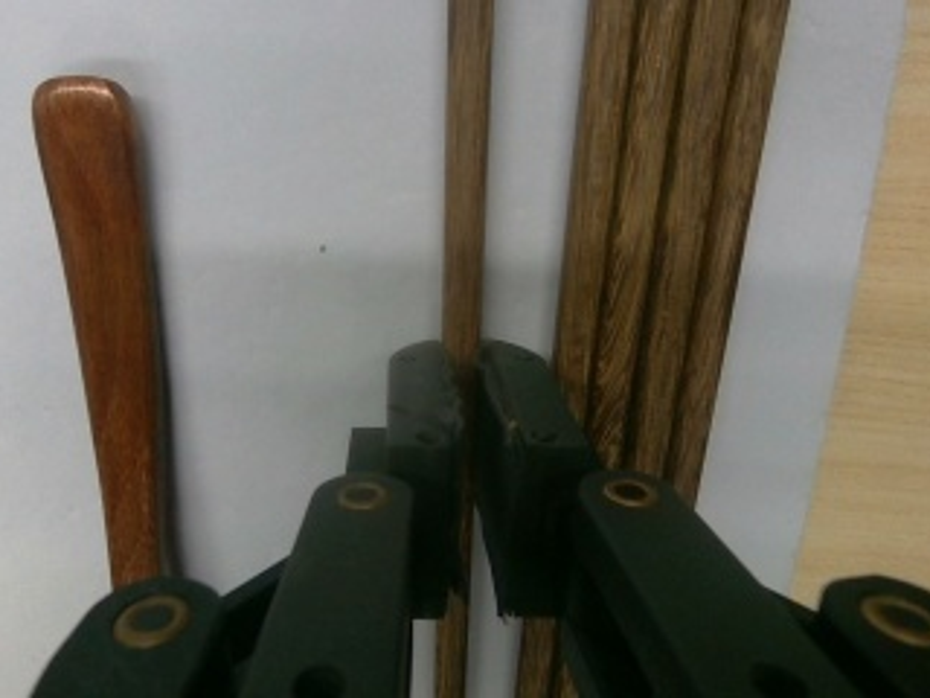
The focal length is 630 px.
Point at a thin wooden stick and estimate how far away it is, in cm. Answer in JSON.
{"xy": [79, 106], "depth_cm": 9.5}
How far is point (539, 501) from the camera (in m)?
0.075
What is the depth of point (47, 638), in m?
0.122
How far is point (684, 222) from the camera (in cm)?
9.6
